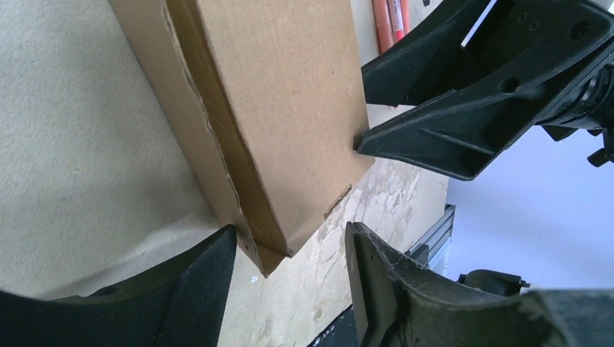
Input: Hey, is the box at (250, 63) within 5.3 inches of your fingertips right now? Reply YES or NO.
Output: YES
